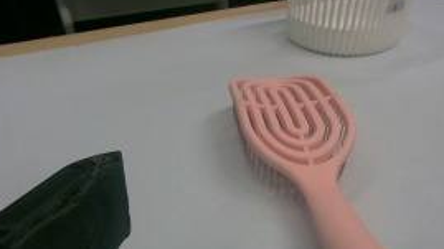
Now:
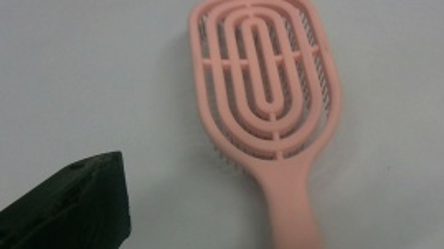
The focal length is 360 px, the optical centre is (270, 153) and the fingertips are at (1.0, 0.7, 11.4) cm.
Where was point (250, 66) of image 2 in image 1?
[279, 109]
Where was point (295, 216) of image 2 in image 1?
[333, 199]
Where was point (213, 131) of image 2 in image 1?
[256, 142]
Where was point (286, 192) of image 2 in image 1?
[321, 186]
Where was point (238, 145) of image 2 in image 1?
[277, 153]
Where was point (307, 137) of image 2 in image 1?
[332, 150]
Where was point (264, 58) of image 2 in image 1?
[290, 105]
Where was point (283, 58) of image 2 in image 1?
[304, 105]
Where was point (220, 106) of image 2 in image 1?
[260, 128]
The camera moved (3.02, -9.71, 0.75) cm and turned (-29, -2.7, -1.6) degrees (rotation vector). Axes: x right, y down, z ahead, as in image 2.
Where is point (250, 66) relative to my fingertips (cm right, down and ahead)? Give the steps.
Match in image 1: (279, 109)
Lens distortion: small
Without the rotation = (279, 109) rotated by (29, 2.7, 1.6) degrees = (305, -108)
Shift in y = -108 - 66 = -174 px
Pixels from centre = -108 - 153 = -261 px
Depth = (focal length * move down - pixels from centre * move ahead) / shift = (360 * (-9.71) - (-261) * 0.75) / (-174) = (-3495.6 - (-195.75)) / (-174) = -3299.85 / (-174) = 19.0 cm
Right of the camera = (x - centre x) * depth / focal length = (250 - 270) * 19.0 / 360 = -1.1 cm
Down from the camera = (y - centre y) * depth / focal length = (66 - 153) * 19.0 / 360 = -4.6 cm
Offset = (right, down, depth) - fingertips = (-1.1, -4.6, 19.0) - (1.0, 0.7, 11.4) = (-2.1, -5.3, 7.6) cm
Between the fingers? no
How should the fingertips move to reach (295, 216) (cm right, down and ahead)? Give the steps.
Match in image 1: (333, 199)
Lens distortion: small
Without the rotation = (333, 199) rotated by (29, 2.7, 1.6) degrees = (357, 11)
Shift in y = 11 - 216 = -205 px
Pixels from centre = 11 - 153 = -142 px
Depth = (focal length * move down - pixels from centre * move ahead) / shift = (360 * (-9.71) - (-142) * 0.75) / (-205) = (-3495.6 - (-106.5)) / (-205) = -3389.1 / (-205) = 16.5 cm
Right of the camera = (x - centre x) * depth / focal length = (295 - 270) * 16.5 / 360 = 1.1 cm
Down from the camera = (y - centre y) * depth / focal length = (216 - 153) * 16.5 / 360 = 2.9 cm
Offset = (right, down, depth) - fingertips = (1.1, 2.9, 16.5) - (1.0, 0.7, 11.4) = (0.1, 2.2, 5.1) cm
Between the fingers? no
